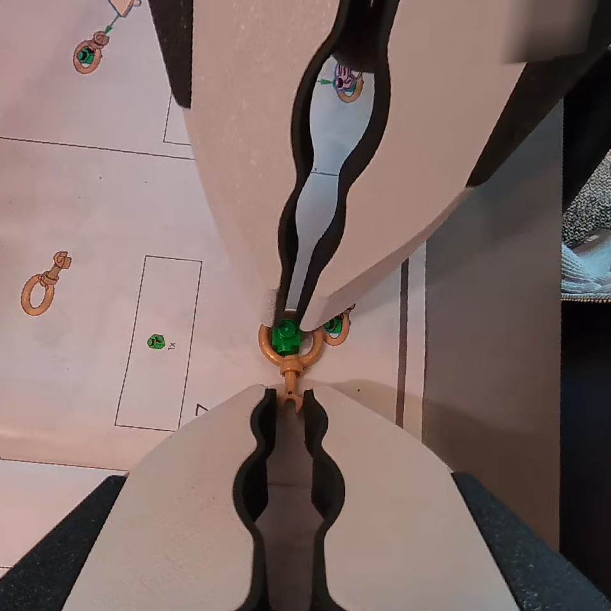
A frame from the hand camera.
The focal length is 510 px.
the open instruction booklet at (23,186)/pixel (602,277) farther from lens: pixel (602,277)
pixel (575,399) camera distance (metres): 0.209
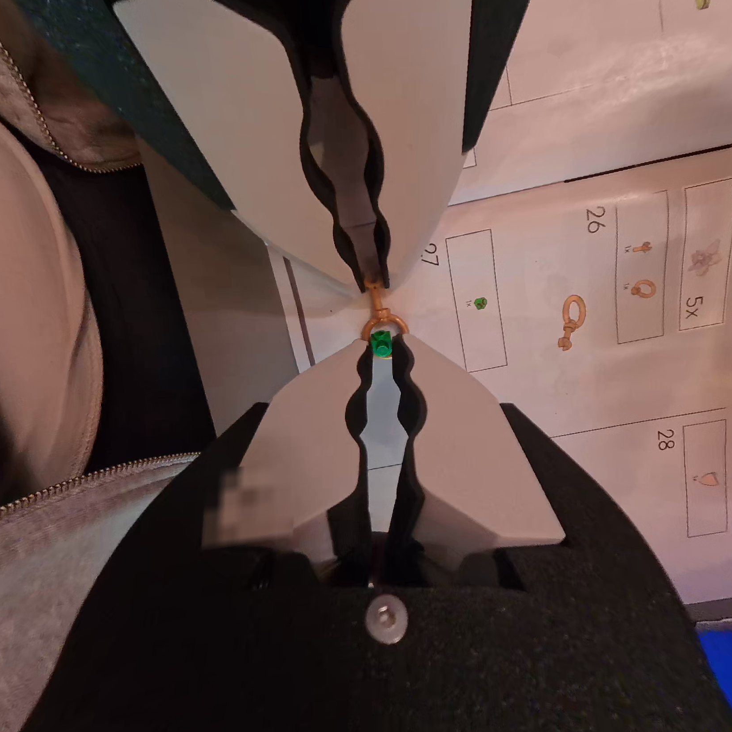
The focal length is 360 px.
the green brick at (381,343)/pixel (61,217) farther from lens: pixel (61,217)
pixel (616,305) camera distance (metres): 0.136
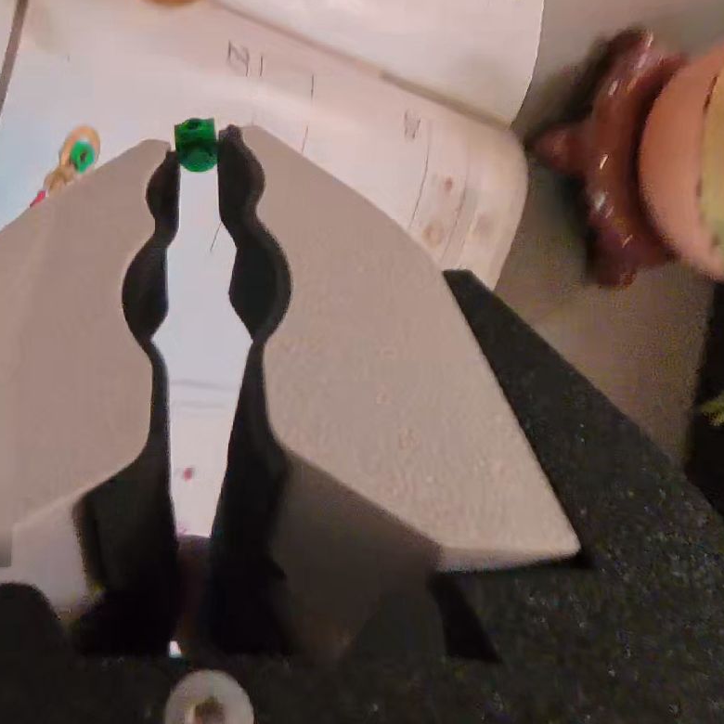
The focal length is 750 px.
pixel (46,112)/pixel (626,324) farther from lens: pixel (626,324)
pixel (510,215) camera distance (metres): 0.261
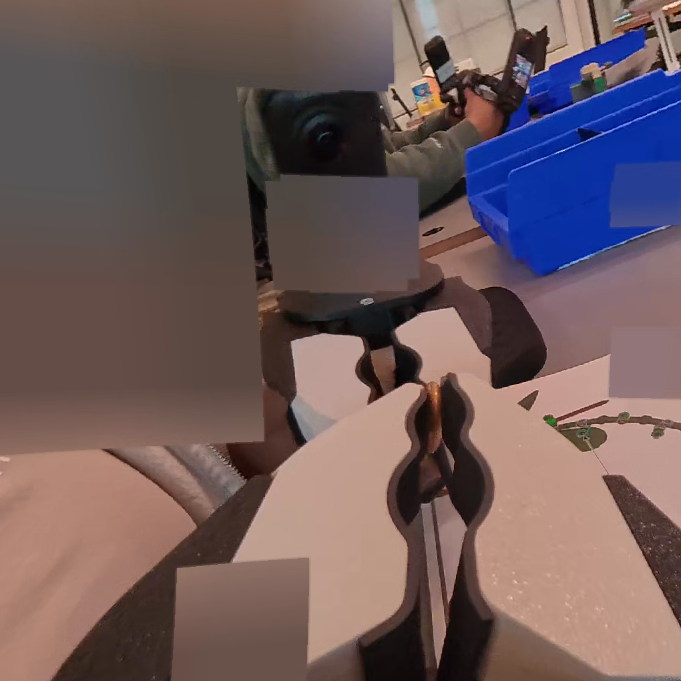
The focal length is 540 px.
pixel (113,647)/the blue bin at (637,149) farther from lens: blue bin at (637,149)
the booklet at (671,454) camera distance (metres): 0.232
